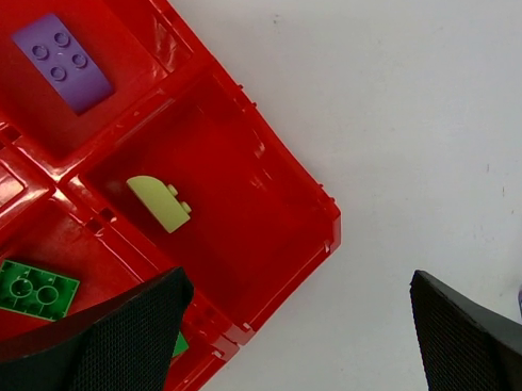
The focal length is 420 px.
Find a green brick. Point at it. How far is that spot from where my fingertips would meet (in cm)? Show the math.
Where the fingertips would meet: pixel (297, 276), depth ≈ 14.9 cm
Green brick: pixel (33, 289), depth ≈ 27.9 cm
Forward = object depth - fingertip depth = 27.9 - 14.9 = 13.0 cm
Right of the fingertips ≈ -18.4 cm
Down from the fingertips ≈ 2.5 cm
Straight-line distance = sqrt(forward^2 + right^2 + down^2) = sqrt(13.0^2 + (-18.4)^2 + 2.5^2) = 22.7 cm
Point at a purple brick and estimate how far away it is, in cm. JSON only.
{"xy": [63, 48], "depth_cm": 27.3}
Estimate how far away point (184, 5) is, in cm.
32.4
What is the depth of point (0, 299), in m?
0.271
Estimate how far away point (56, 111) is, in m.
0.291
